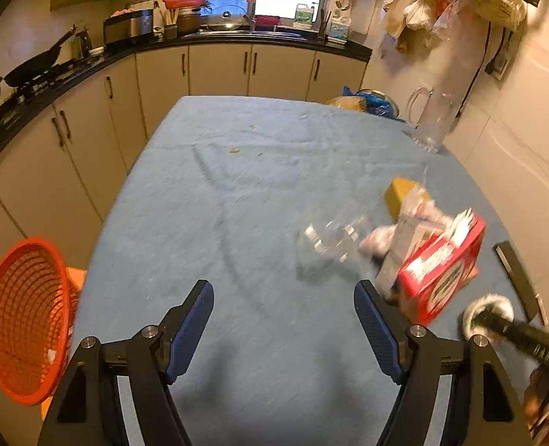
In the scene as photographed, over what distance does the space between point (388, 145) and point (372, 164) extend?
0.355 feet

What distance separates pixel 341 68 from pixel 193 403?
1552 mm

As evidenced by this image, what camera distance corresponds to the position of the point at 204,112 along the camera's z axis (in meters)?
0.407

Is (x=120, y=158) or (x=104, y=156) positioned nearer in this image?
(x=104, y=156)

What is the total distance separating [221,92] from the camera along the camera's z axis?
125.6cm

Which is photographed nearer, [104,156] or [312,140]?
[312,140]

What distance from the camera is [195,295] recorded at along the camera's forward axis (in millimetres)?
98

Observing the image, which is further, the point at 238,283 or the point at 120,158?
the point at 120,158

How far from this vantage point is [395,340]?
0.219ft

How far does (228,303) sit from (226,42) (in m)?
1.380

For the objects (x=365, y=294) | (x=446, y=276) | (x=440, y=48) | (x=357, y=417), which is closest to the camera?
(x=365, y=294)

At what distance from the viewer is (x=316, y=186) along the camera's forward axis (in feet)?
0.993

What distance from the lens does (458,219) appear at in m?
0.169

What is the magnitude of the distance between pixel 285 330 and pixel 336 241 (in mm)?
113

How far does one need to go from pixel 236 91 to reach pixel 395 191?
1301 millimetres

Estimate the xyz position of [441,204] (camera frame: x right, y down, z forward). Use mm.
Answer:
(284, -31, 325)

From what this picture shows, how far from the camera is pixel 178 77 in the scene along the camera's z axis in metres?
1.137

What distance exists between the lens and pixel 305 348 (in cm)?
17.0

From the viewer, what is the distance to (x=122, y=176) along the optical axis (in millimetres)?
1175

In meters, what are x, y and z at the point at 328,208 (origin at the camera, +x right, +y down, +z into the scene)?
(0.066, -0.018, 0.279)

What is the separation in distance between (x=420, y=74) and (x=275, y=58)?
0.802 m

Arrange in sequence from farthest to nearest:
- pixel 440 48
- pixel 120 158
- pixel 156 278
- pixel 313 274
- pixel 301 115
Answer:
pixel 120 158
pixel 440 48
pixel 301 115
pixel 313 274
pixel 156 278

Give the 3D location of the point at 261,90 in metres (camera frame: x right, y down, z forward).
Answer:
(-0.084, -0.806, 1.264)
